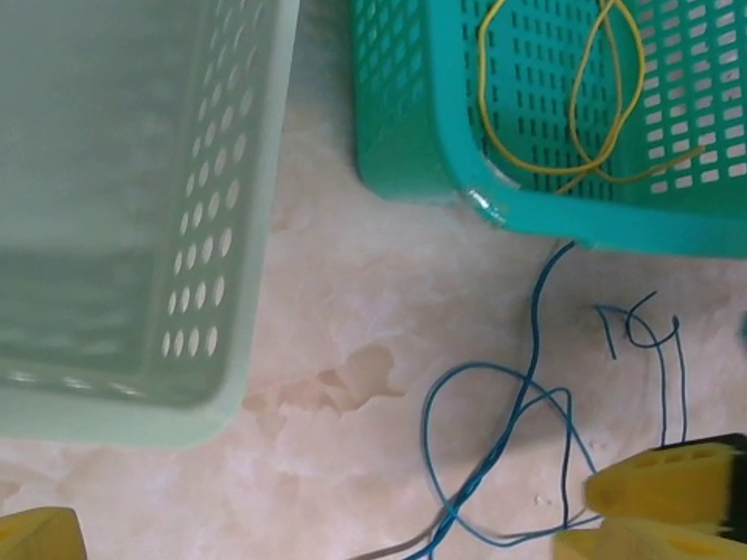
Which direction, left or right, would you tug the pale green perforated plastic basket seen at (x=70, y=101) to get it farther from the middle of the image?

left

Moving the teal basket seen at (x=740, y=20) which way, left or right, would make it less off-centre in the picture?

left

